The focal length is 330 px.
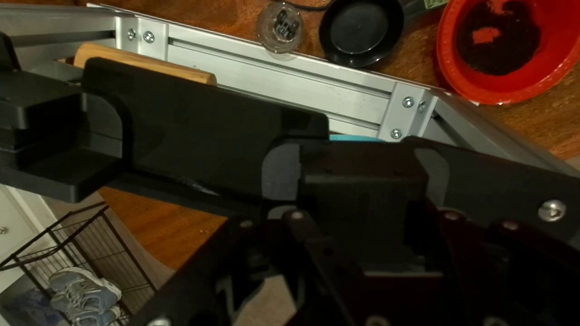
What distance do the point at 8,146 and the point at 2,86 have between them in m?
0.03

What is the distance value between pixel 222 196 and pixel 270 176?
0.134 feet

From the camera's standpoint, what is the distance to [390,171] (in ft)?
0.48

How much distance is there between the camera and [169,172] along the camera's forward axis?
199 mm

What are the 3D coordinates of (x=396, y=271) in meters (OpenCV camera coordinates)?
(0.047, 0.049, 0.151)

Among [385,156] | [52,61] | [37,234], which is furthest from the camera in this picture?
[37,234]

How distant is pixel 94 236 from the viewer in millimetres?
1455

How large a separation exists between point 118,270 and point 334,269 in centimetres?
169.8

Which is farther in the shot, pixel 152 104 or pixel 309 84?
pixel 309 84

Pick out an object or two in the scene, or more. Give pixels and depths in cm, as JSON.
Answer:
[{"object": "small black pan", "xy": [363, 26], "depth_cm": 39.5}]

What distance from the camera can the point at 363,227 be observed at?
14.8 cm

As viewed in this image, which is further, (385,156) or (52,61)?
(52,61)

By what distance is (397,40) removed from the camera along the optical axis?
368 millimetres

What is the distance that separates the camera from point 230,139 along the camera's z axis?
0.19m

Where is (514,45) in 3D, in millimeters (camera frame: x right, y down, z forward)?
(256, -138, 383)

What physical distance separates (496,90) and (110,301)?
1455 mm

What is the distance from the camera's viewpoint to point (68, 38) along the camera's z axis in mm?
293

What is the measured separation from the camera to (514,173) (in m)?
0.18
